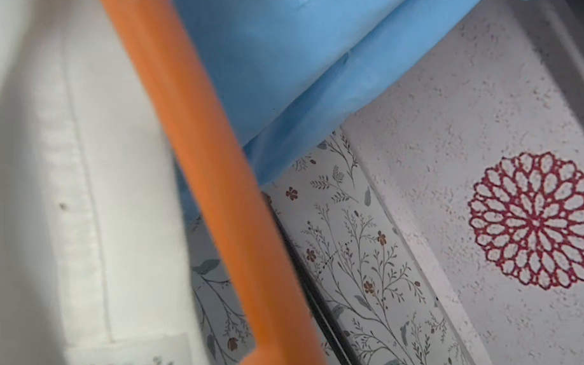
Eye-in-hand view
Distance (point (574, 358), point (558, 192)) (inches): 8.4
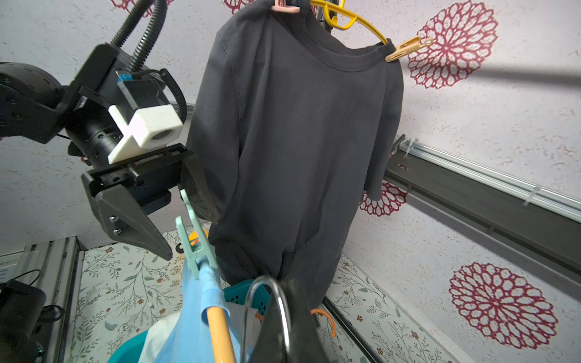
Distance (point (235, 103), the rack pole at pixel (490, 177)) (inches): 21.1
